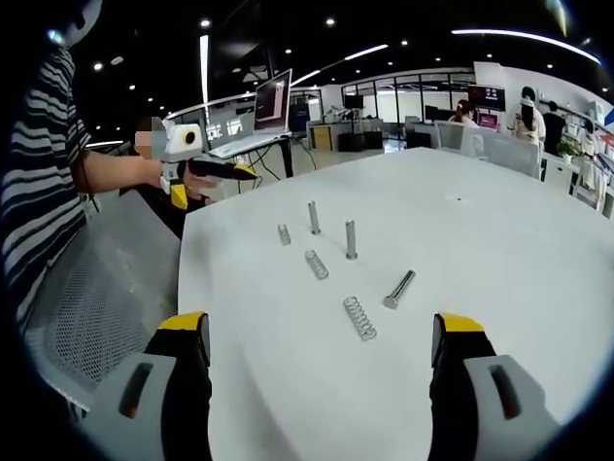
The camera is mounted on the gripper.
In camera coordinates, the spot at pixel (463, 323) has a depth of 7 centimetres.
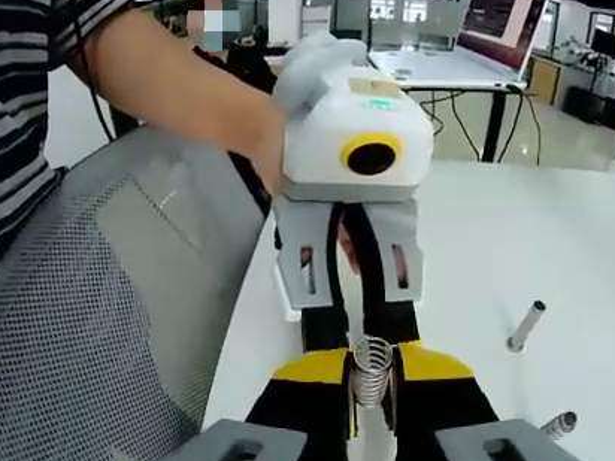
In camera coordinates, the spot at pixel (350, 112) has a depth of 13 centimetres.
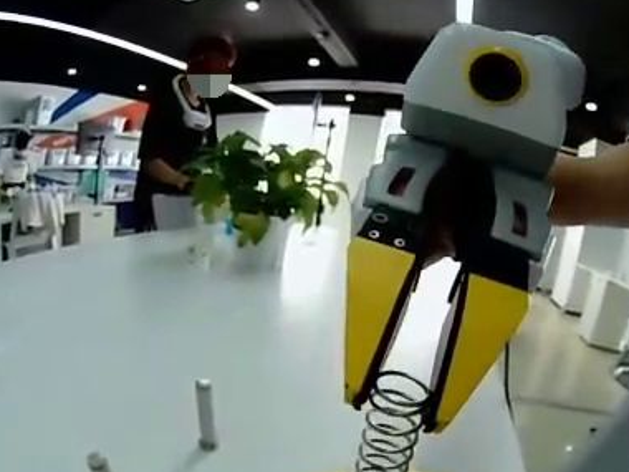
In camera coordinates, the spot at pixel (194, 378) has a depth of 32 centimetres.
